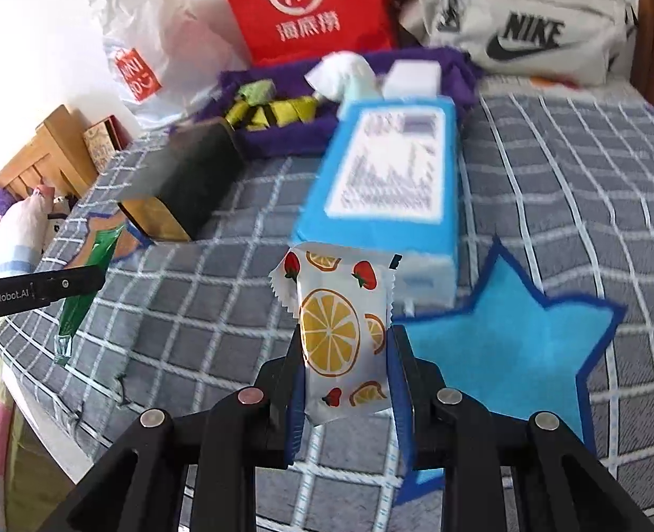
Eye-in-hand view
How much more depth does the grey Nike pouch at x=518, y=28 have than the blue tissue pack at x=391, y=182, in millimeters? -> 99
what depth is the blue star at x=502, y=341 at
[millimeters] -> 162
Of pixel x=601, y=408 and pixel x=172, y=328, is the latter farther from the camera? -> Yes.
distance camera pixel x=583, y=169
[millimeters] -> 215
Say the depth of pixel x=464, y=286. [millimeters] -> 191
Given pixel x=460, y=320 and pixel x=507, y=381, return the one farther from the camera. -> pixel x=460, y=320
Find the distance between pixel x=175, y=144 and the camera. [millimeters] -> 295
